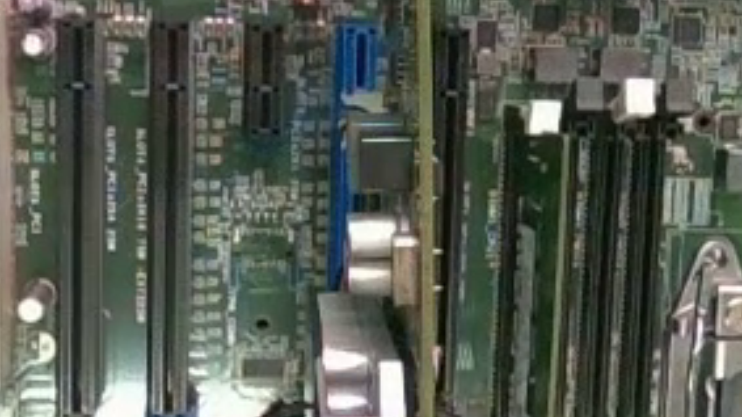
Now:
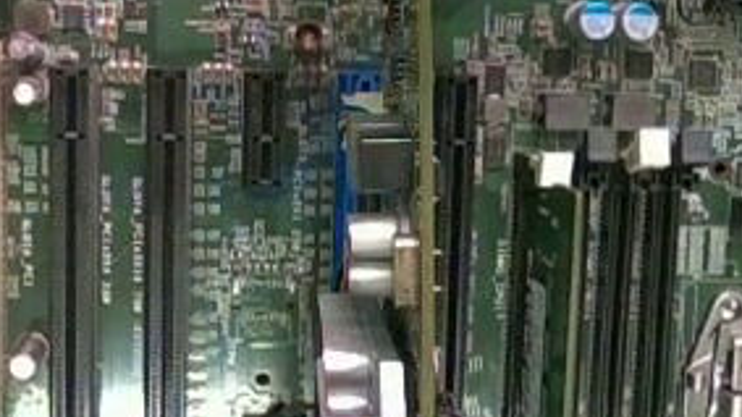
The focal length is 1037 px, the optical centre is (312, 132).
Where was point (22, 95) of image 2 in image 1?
[30, 47]
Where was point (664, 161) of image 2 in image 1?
[649, 110]
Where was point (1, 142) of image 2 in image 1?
[10, 93]
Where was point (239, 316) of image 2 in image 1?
[240, 263]
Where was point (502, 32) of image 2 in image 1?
out of view
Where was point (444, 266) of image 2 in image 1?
[437, 214]
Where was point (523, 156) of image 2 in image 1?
[513, 108]
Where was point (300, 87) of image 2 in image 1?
[298, 42]
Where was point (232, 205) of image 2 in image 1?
[232, 155]
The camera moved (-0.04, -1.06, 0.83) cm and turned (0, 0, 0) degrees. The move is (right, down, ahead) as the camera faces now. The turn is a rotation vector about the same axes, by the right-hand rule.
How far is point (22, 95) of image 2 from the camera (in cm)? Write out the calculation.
In image 1: (30, 47)
Lens distortion: small
Corrected for the turn = (30, 47) rotated by (0, 0, 0) degrees = (30, 47)
Parallax in y = 47 - 95 = -48 px
Pixels from centre = 47 - 132 = -85 px
Depth = (focal length × move down - pixels from centre × move ahead) / parallax = (1037 × (-1.06) - (-85) × 0.83) / (-48) = (-1099.22 - (-70.55)) / (-48) = -1028.67 / (-48) = 21.4 cm
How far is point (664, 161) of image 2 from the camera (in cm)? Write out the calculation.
In image 1: (649, 110)
Lens distortion: small
Corrected for the turn = (649, 110) rotated by (0, 0, 0) degrees = (649, 110)
Parallax in y = 110 - 161 = -51 px
Pixels from centre = 110 - 132 = -22 px
Depth = (focal length × move down - pixels from centre × move ahead) / parallax = (1037 × (-1.06) - (-22) × 0.83) / (-51) = (-1099.22 - (-18.26)) / (-51) = -1080.96 / (-51) = 21.2 cm
